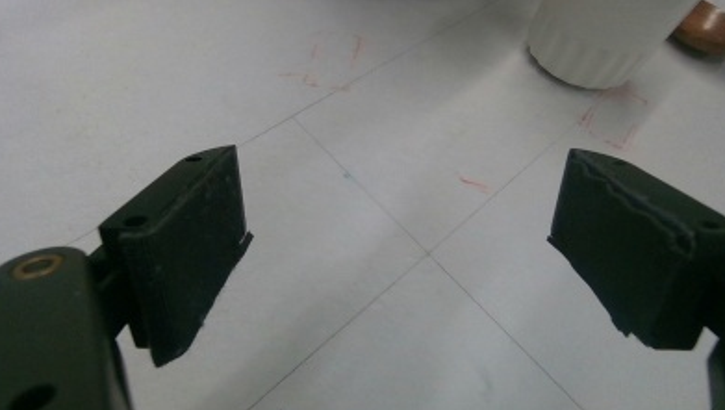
Q1. i need the depth for the cup located at (609, 32)
Give it in cm. A rough figure will do. Say it as you would aloud.
A1. eighteen centimetres

Q2. Quick one: depth of the spot at pixel (308, 282)? Give it in cm. A rough figure will do. Say it as you would aloud.
A2. fifteen centimetres

Q3. Need depth of the spot at pixel (388, 327) from the camera. Give it in cm. A rough figure will do. Say it as you would aloud.
A3. fifteen centimetres

Q4. Work out how far the spot at pixel (399, 301) is from the camera's viewpoint. Give it in cm. A rough figure will do. Say it as you would aloud.
A4. fifteen centimetres

Q5. Tell me the distance from the camera to the spot at pixel (65, 140). Give it in cm. A rough figure will do. Say it as you would aloud.
A5. eighteen centimetres

